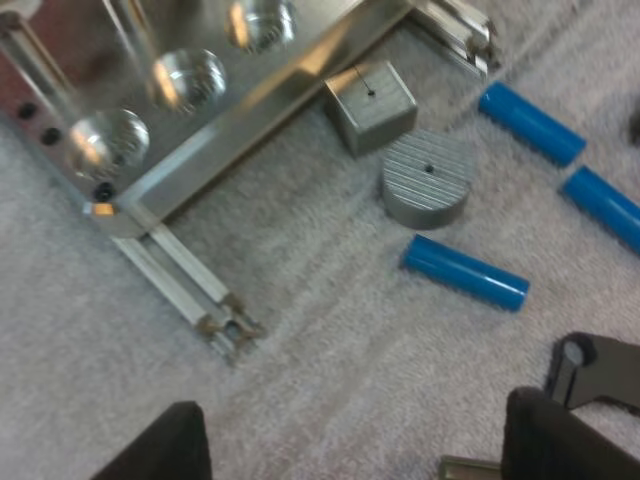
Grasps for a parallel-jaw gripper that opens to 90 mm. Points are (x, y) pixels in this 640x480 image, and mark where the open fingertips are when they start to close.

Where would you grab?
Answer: [[448, 308], [476, 246]]

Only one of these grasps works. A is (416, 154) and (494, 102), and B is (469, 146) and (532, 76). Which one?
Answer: B

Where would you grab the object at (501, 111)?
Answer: [[506, 151], [549, 109]]

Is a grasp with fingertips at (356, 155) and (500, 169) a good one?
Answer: No

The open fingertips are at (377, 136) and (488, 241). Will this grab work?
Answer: No

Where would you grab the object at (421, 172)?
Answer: [[363, 176], [488, 198]]

